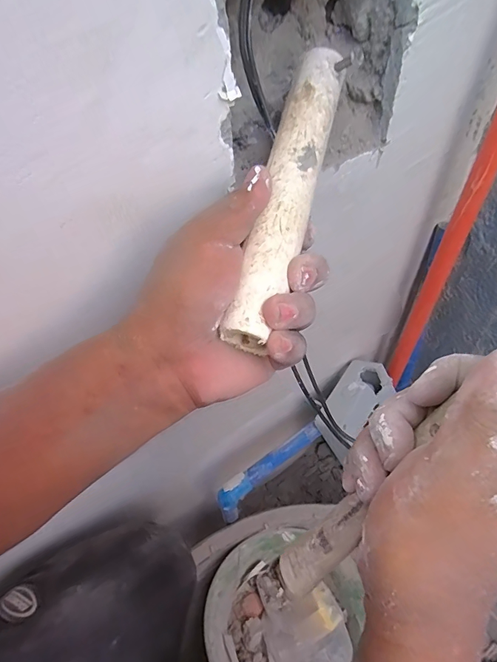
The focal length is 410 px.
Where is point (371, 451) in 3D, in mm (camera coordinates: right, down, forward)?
(58, 56, 191)

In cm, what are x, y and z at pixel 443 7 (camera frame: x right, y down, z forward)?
(12.6, -21.0, 27.0)

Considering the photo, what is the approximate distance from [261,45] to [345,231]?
0.16 metres

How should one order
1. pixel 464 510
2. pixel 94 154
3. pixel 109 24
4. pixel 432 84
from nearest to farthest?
pixel 464 510 < pixel 109 24 < pixel 94 154 < pixel 432 84

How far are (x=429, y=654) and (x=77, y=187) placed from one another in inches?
10.01

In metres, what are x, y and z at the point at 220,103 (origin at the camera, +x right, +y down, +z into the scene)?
(-0.015, -0.123, 0.227)

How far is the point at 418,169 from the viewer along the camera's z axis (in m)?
0.37

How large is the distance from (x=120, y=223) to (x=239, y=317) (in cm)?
9.8

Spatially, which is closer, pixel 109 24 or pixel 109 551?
pixel 109 24

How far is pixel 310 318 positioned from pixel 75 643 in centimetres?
34.4

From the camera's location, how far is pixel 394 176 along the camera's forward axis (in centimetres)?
35.8

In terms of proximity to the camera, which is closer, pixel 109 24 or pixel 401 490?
pixel 401 490

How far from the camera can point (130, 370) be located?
0.19m

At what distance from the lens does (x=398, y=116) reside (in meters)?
0.31

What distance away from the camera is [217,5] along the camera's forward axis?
0.645ft

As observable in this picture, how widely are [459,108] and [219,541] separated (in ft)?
1.78

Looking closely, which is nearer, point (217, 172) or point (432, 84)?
point (217, 172)

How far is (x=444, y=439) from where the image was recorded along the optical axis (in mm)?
147

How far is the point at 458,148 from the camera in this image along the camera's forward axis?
38.3 cm

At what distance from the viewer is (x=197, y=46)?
0.20 metres

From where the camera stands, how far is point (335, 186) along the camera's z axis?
328 millimetres

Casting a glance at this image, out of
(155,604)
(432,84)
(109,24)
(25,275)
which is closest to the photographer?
(109,24)

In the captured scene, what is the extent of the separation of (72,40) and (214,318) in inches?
5.06
